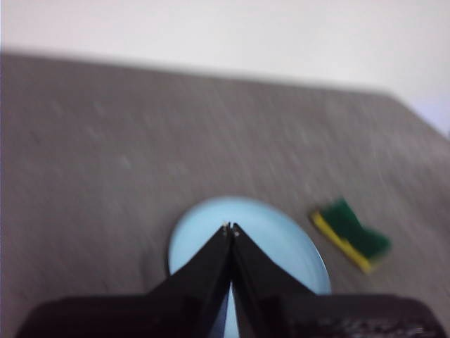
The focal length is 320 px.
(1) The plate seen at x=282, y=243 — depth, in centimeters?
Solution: Depth: 44.4 cm.
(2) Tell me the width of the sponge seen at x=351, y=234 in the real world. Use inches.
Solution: About 2.0 in, judging by the image.
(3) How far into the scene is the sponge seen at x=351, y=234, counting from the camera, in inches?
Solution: 19.1 in, roughly.
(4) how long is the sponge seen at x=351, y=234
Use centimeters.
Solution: Maybe 11.4 cm.
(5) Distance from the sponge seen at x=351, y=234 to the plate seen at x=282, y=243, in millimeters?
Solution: It comes to 117 mm.
